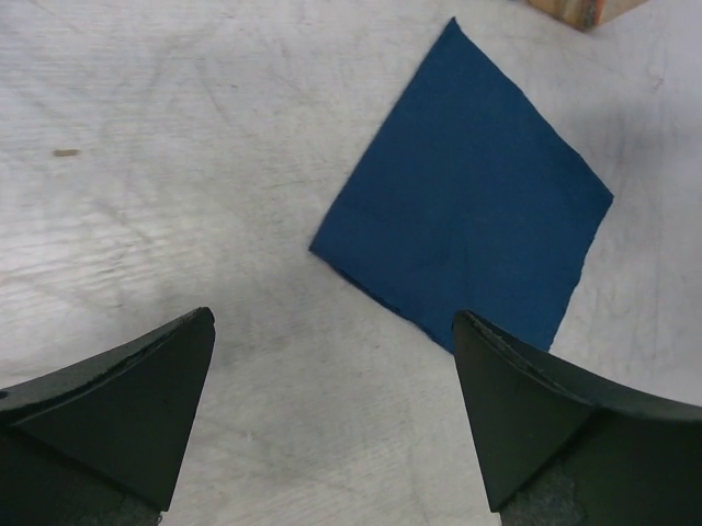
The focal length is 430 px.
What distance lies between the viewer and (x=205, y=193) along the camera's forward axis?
0.754 feet

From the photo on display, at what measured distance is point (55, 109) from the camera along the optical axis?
20.3 centimetres

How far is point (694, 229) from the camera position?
41.7 cm

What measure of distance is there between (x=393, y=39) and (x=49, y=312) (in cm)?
25.5

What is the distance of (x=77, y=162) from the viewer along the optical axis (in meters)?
0.206

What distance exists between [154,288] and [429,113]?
0.204 m

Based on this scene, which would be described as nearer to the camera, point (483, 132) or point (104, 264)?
point (104, 264)

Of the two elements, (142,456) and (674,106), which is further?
(674,106)

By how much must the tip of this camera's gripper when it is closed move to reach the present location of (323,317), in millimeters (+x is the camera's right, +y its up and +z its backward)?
(-10, -12, -105)

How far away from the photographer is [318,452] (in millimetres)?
250

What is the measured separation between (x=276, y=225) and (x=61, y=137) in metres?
0.111

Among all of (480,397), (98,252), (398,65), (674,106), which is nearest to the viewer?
(480,397)

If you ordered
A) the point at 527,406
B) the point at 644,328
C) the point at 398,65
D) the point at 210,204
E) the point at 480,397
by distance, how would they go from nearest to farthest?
the point at 527,406
the point at 480,397
the point at 210,204
the point at 398,65
the point at 644,328

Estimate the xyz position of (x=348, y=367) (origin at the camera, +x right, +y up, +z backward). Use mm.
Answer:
(0, -60, -260)

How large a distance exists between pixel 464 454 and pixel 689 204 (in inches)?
13.33

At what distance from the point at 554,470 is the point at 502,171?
271mm

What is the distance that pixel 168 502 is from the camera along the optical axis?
11.4 cm

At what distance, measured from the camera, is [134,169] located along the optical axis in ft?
0.708

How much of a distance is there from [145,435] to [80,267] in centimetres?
13.8

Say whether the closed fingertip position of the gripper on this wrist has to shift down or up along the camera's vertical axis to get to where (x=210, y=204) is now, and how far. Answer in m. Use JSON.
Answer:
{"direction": "up", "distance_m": 0.051}

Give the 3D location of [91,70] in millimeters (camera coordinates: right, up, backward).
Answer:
(-126, 97, -210)

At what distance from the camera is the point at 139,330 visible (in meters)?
0.214

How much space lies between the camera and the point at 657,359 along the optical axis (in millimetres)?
384

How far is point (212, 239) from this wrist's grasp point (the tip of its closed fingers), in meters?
0.110

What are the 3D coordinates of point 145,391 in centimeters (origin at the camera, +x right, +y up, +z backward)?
(-4.7, -2.9, -10.0)

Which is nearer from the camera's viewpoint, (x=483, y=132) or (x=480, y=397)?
(x=480, y=397)

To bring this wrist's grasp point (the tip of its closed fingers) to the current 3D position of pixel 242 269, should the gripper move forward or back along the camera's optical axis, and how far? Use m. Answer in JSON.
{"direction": "forward", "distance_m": 0.087}
